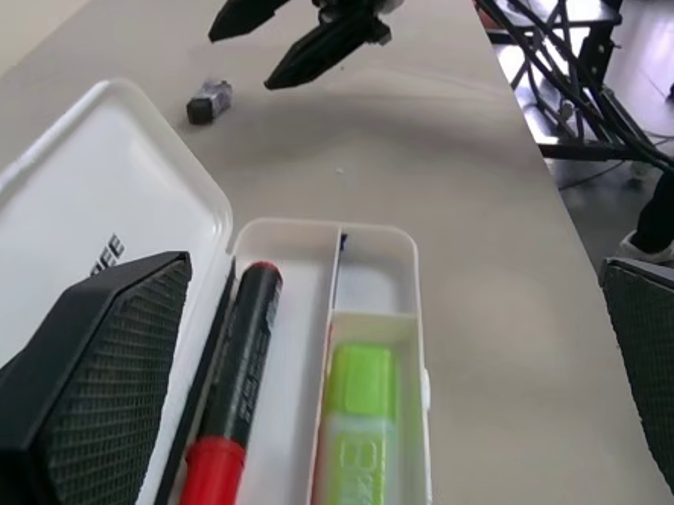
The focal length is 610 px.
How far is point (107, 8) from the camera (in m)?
0.571
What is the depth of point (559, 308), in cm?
26.0
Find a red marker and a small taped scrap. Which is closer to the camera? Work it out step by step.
Red marker: at (216, 455), depth ≈ 18.2 cm
Small taped scrap: at (213, 98), depth ≈ 37.6 cm
Comparison: 18.2 < 37.6
Answer: red marker
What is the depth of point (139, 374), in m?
0.079
